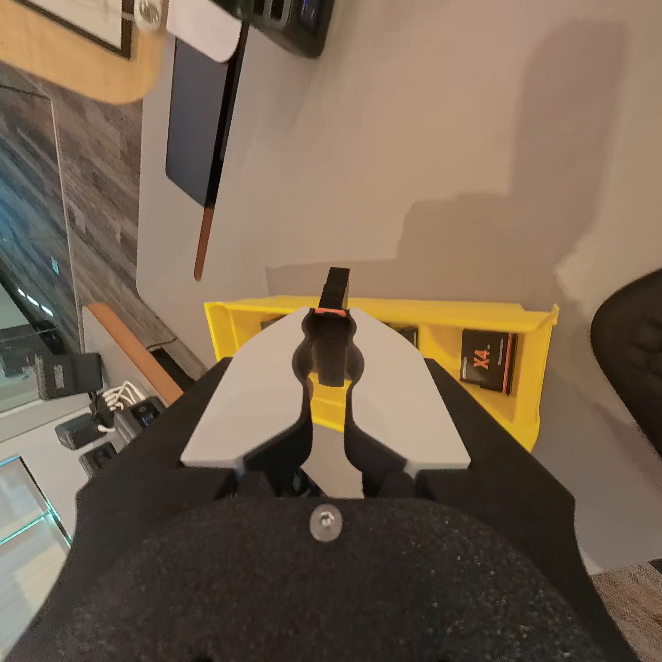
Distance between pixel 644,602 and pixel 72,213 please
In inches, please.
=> About 146.5 inches
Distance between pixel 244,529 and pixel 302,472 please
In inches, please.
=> About 18.8 inches
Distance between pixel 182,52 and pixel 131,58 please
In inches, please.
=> About 5.8 inches
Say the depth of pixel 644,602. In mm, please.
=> About 843 millimetres
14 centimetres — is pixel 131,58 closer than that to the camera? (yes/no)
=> No
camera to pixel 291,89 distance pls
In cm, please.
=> About 27.4 centimetres
